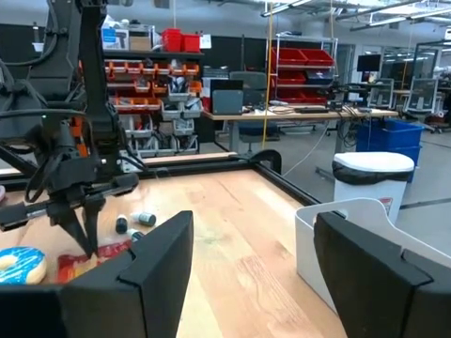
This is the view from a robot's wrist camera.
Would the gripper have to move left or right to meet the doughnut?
Confirmed: left.

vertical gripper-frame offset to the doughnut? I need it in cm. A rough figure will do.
Should be 17 cm down.

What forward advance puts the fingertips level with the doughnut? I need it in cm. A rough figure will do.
It's 19 cm.

